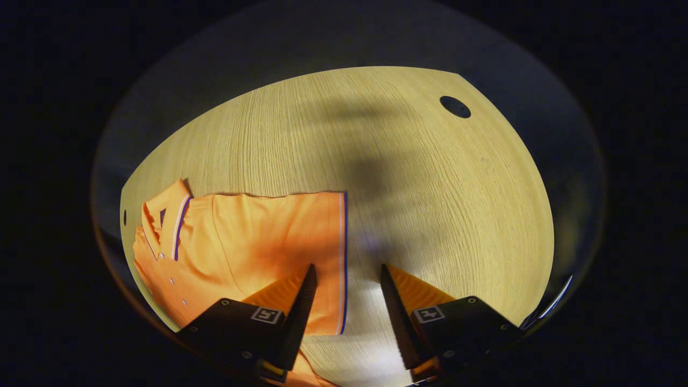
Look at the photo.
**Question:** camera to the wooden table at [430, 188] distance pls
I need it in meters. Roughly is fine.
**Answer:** Roughly 0.15 m.

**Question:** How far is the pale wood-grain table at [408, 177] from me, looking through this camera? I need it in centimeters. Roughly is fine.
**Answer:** Depth: 15 cm.

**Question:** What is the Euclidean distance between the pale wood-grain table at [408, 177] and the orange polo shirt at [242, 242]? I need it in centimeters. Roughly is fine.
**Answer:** Somewhere around 18 cm.

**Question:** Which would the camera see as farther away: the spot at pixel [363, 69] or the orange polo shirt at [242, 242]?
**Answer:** The spot at pixel [363, 69] lies farther out.

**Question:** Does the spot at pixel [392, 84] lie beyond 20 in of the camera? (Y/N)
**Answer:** N

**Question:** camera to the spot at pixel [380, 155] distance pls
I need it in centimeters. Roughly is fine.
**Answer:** The depth is 16 cm.

